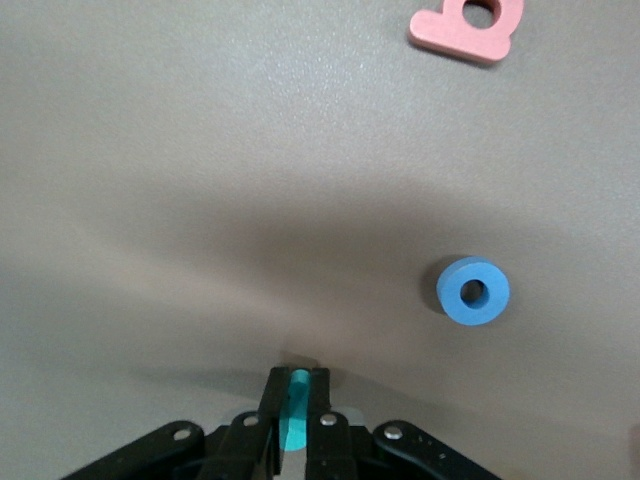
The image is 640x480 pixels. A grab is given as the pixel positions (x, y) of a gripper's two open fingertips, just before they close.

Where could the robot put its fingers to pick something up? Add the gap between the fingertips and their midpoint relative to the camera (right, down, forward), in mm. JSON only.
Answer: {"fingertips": [[421, 326], [521, 247]], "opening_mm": 47, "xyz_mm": [56, 17, 146]}

